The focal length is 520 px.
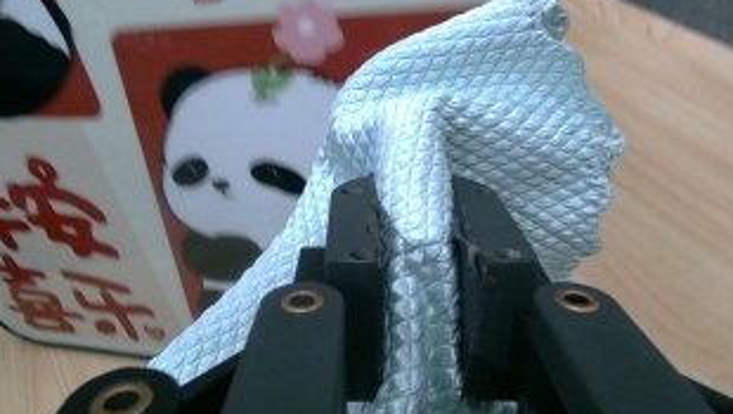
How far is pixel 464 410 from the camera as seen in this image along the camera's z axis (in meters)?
0.084

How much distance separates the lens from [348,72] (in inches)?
6.00

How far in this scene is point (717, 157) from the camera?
0.950 ft

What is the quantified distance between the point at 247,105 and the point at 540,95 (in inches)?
4.00

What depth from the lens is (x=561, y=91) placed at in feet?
0.320

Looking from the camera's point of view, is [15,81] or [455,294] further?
[15,81]

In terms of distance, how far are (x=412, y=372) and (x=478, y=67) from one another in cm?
5.7

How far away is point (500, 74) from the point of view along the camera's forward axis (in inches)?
3.84

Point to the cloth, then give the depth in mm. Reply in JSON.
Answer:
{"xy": [433, 204], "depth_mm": 88}

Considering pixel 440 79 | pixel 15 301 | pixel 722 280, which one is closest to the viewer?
pixel 440 79

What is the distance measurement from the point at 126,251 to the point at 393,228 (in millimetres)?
185

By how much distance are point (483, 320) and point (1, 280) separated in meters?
0.293

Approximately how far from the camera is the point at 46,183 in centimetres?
21.8

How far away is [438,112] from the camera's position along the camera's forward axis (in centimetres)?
9.7

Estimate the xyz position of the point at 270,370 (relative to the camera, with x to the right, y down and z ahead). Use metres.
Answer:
(-0.011, 0.018, 0.058)

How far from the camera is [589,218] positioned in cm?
10.4

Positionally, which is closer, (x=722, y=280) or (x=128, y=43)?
(x=128, y=43)

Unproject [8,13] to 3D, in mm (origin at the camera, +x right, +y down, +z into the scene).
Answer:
(-120, -65, 170)
